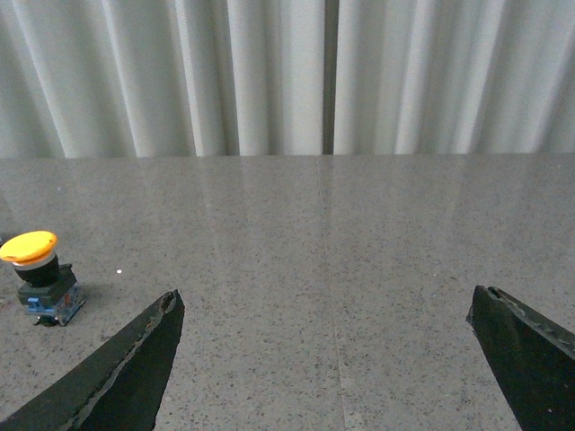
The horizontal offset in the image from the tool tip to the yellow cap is 20.6 cm to the left.
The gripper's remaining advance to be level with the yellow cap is 14.4 cm.
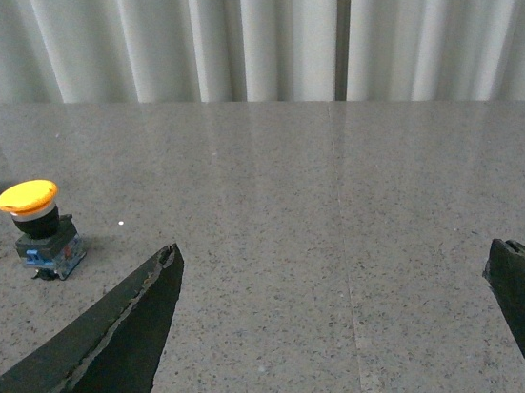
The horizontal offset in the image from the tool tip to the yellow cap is 19.9 cm to the left.
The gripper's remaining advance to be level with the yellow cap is 14.8 cm.
